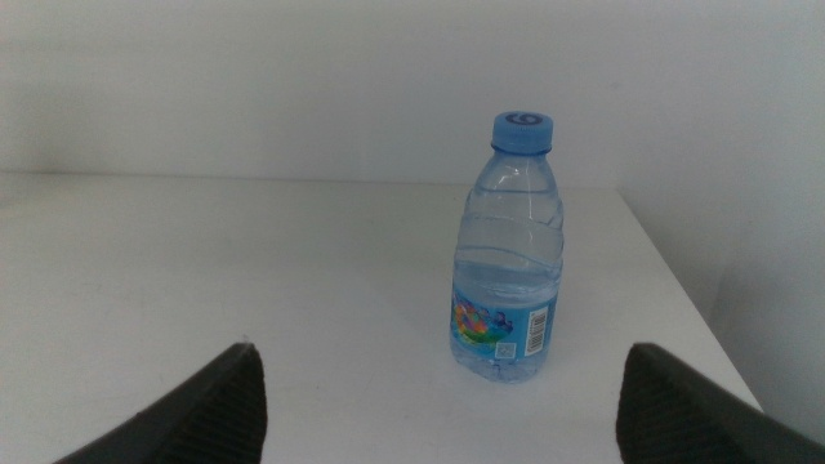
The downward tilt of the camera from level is 29°.
